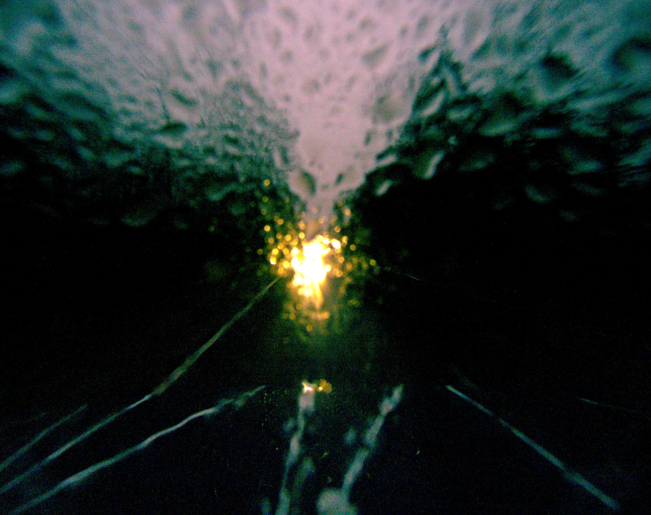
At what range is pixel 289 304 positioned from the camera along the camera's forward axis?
26.0ft

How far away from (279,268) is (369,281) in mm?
10668

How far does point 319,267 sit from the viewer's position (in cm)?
2024

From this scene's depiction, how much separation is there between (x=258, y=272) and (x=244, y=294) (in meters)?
9.27

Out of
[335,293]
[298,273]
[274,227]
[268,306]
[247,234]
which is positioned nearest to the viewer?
[268,306]

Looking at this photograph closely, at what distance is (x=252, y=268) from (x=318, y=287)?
13168mm

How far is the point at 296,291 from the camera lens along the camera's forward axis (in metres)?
10.0

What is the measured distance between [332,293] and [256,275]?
8.52 meters

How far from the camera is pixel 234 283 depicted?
43.0 ft

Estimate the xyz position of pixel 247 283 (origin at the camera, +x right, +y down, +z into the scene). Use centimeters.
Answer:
(-386, 128, 1324)

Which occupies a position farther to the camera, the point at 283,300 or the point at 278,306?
the point at 283,300

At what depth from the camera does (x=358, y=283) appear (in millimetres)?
11778

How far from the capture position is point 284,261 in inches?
1185

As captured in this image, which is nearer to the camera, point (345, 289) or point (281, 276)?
point (345, 289)

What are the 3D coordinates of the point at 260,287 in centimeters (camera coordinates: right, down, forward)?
(-277, 127, 1136)

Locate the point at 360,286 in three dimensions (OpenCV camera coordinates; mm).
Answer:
(1363, 1153, 10786)

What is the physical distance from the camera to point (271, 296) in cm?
906

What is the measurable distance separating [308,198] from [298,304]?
2601 inches

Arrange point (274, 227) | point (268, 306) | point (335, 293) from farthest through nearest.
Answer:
point (274, 227) > point (335, 293) > point (268, 306)

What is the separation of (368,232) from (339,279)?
51.2m

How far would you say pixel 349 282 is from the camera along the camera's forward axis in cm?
1217

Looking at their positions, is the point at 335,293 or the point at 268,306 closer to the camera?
the point at 268,306

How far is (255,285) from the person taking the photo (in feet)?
39.5
